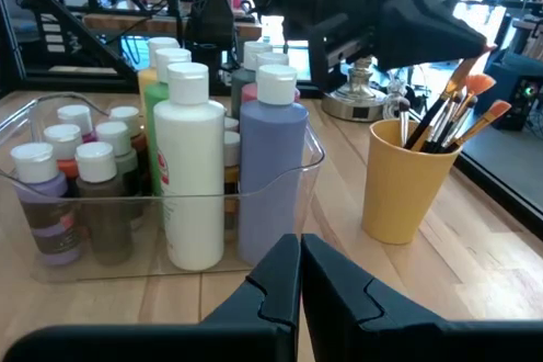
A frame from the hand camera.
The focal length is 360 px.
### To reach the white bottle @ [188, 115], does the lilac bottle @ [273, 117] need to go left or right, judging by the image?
Left

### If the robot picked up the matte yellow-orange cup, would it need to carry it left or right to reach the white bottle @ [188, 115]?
Left

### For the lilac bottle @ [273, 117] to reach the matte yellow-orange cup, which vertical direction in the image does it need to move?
Down

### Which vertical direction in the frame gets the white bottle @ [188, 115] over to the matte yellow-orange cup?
Down

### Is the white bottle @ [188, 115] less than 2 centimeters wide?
No

